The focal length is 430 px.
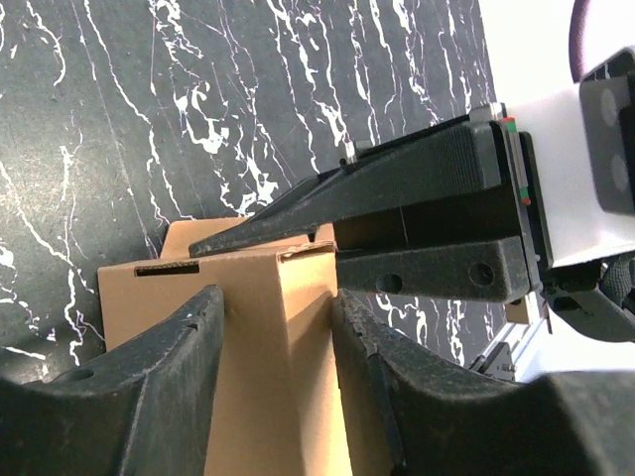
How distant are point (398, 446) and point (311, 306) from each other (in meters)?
0.08

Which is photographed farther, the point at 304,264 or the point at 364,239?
the point at 364,239

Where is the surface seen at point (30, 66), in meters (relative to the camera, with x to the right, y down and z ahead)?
(-0.137, -0.082, 0.193)

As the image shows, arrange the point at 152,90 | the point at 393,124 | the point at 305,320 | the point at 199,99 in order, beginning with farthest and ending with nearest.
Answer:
the point at 393,124 > the point at 199,99 > the point at 152,90 > the point at 305,320

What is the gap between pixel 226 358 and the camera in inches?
5.61

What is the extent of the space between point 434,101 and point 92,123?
39.5cm

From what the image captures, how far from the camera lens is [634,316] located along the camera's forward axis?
0.23 metres

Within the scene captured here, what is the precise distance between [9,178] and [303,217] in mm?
138

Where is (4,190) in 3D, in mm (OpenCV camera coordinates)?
(-142, -21, 182)

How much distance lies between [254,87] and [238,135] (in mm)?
40

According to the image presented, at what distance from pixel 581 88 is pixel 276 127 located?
21.2cm

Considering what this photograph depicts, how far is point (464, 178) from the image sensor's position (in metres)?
0.15

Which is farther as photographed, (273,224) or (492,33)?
(492,33)

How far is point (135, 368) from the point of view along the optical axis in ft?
0.25

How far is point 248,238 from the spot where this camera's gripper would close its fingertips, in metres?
0.03

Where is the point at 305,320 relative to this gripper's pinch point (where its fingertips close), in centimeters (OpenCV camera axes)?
(1.1, 0.7, -1.2)

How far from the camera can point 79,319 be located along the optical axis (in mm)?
203

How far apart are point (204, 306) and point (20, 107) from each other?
152 mm

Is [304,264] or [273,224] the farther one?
[273,224]

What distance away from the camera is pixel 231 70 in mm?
286

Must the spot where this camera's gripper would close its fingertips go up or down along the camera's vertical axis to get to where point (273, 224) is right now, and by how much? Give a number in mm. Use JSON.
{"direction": "up", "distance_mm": 24}

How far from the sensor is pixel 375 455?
0.261ft

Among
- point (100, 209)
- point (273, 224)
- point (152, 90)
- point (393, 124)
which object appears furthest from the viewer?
point (393, 124)

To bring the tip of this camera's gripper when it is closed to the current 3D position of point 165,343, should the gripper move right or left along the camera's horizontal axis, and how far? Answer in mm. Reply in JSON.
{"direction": "left", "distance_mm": 18}

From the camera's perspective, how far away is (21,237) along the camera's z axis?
18.6cm

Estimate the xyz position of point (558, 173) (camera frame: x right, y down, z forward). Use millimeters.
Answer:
(79, -21, 148)

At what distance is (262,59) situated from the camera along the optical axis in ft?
1.01
